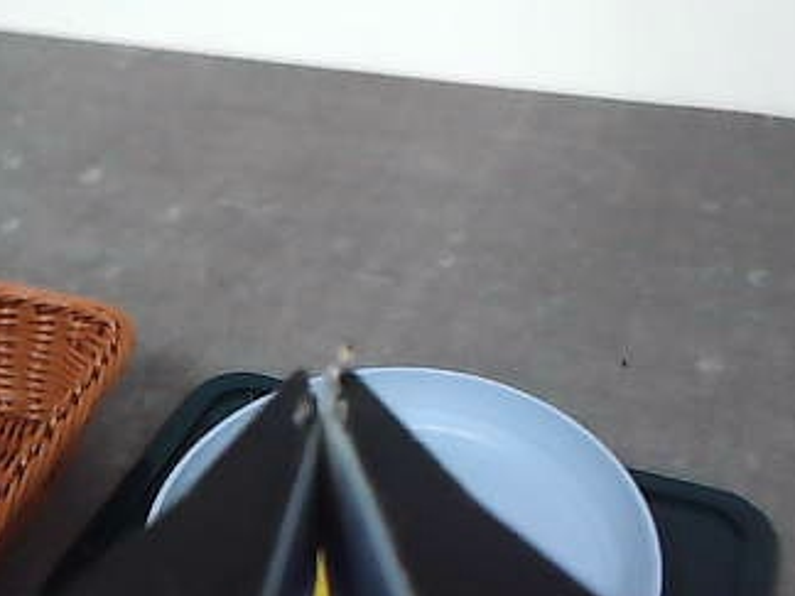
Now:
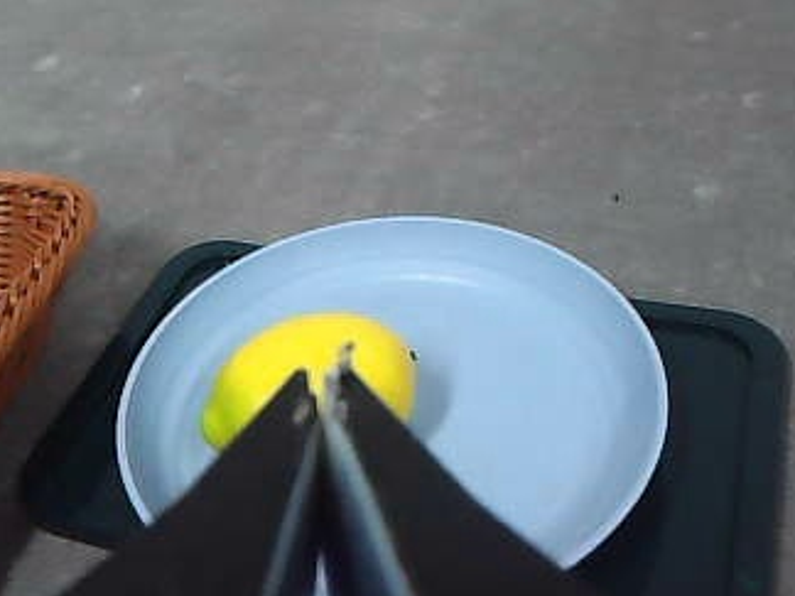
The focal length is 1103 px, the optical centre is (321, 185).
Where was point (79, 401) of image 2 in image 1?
[101, 523]
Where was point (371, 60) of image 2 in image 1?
[399, 201]
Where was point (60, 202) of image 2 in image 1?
[101, 327]
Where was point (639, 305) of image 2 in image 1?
[638, 476]
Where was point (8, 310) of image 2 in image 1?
[48, 432]
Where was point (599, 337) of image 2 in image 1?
[600, 506]
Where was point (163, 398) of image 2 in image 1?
hidden
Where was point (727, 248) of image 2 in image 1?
[726, 425]
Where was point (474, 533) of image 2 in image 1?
on the gripper
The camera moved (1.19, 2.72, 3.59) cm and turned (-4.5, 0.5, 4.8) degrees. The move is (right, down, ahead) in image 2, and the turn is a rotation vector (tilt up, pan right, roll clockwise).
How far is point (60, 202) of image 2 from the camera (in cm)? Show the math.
Same point in image 1: (101, 327)
Lens distortion: small
Without the rotation = (101, 327) rotated by (4.5, -0.5, -4.8) degrees = (102, 258)
Shift in y = 258 - 202 = 56 px
Pixels from centre = 258 - 185 = 73 px
Depth = (focal length * move down - pixels from centre * move ahead) / shift = (1103 * 2.72 - 73 * 3.59) / 56 = (3000.16 - 262.07) / 56 = 2738.09 / 56 = 48.9 cm
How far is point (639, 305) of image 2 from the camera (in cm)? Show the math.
Same point in image 1: (638, 476)
Lens distortion: small
Without the rotation = (638, 476) rotated by (4.5, -0.5, -4.8) degrees = (642, 358)
Shift in y = 358 - 305 = 53 px
Pixels from centre = 358 - 185 = 173 px
Depth = (focal length * move down - pixels from centre * move ahead) / shift = (1103 * 2.72 - 173 * 3.59) / 53 = (3000.16 - 621.07) / 53 = 2379.09 / 53 = 44.9 cm
